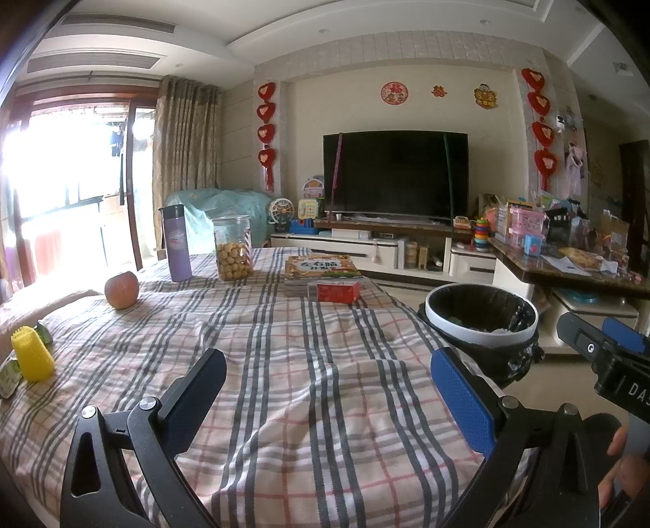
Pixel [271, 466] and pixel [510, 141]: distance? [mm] About 2409 mm.
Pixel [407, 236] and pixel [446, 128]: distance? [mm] About 1025 mm.
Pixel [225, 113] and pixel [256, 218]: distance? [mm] About 1645 mm.
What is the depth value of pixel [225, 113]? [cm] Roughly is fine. Roughly 241 cm.
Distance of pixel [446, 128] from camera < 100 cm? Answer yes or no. No
